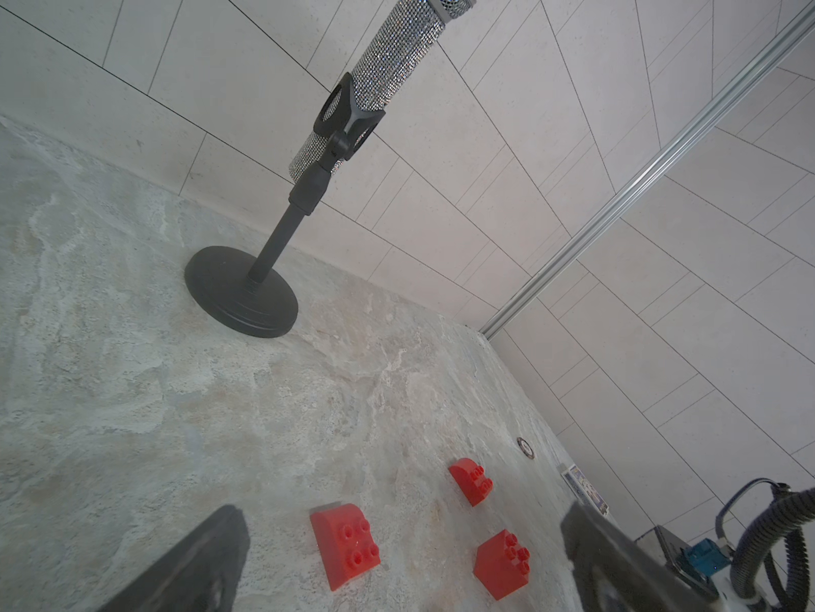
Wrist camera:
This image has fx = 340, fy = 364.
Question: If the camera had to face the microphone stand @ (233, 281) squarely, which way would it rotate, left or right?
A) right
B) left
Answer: B

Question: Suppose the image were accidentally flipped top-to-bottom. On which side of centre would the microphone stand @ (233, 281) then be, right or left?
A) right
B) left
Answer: B

